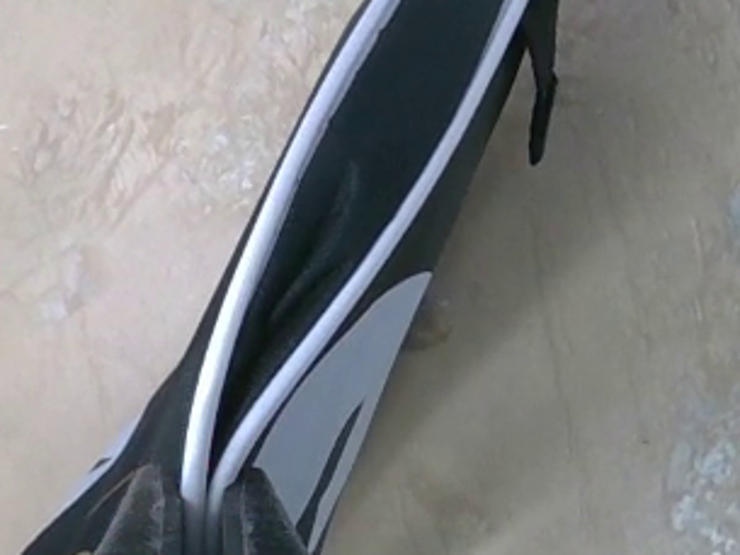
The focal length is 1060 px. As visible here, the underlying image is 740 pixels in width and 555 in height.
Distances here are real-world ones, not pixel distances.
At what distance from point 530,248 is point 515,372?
3.9cm

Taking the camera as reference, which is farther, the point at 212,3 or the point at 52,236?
the point at 52,236

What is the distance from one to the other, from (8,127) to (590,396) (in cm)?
27.2

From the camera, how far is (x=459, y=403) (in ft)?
1.157

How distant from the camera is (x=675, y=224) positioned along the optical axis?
1.022ft

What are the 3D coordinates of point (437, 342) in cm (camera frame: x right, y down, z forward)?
(2.1, 2.2, 35.4)

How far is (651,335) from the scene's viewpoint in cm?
31.8

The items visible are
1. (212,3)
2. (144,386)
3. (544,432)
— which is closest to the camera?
(544,432)

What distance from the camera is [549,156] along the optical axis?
0.327 m

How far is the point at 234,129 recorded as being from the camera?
0.385m

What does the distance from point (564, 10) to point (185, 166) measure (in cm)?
15.2

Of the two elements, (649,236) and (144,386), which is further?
(144,386)

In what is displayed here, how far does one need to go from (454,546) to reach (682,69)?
167 mm

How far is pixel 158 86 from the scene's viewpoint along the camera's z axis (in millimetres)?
401

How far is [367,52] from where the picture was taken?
159 mm

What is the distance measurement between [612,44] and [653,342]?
0.279 feet

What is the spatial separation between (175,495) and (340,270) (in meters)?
0.038

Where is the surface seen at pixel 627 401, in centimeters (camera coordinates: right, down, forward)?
(7.5, 3.7, 32.5)

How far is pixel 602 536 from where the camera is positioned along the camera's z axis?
1.094 ft

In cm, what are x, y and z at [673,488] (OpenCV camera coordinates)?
(8.8, 6.3, 32.0)

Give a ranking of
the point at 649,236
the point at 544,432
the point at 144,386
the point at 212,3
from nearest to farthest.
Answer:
1. the point at 649,236
2. the point at 544,432
3. the point at 212,3
4. the point at 144,386

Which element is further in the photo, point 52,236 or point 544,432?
point 52,236

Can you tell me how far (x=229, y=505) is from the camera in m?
0.124
